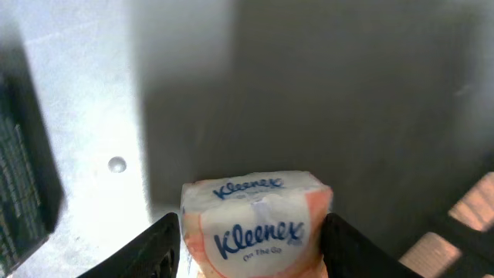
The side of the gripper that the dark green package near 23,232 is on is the left.
